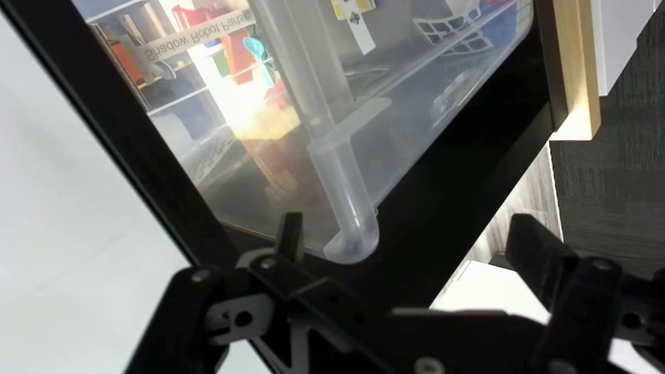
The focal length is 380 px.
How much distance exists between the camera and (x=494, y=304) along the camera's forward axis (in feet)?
5.312

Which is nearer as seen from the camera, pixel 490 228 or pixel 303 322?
pixel 303 322

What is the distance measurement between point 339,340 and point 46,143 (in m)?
0.110

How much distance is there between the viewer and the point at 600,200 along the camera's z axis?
1394 mm

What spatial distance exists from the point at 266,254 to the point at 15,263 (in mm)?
79

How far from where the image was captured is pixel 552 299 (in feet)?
0.429

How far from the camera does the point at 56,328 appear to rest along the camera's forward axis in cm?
13.0

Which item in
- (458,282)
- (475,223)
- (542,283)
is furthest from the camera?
(458,282)

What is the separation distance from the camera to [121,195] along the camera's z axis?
0.446 ft

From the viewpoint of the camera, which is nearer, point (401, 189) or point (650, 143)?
point (401, 189)

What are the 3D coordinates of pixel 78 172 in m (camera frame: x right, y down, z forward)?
(-0.085, -0.005, 0.127)

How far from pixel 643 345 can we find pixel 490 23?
27.7 cm

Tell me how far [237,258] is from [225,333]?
57mm

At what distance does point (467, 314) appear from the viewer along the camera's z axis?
98mm

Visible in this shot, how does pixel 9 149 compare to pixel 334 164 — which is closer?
pixel 9 149

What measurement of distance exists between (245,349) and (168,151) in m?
0.097

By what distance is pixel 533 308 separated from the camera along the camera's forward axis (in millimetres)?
1539

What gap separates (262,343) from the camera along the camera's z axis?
114 millimetres

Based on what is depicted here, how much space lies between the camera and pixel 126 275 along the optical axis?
142 millimetres

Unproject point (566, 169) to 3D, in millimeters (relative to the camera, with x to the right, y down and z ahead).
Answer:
(855, -68, 1412)

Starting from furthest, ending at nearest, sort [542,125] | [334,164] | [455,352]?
[542,125], [334,164], [455,352]

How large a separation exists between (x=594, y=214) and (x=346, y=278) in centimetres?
153.0

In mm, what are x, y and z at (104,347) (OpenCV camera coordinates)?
(-85, 59, 140)
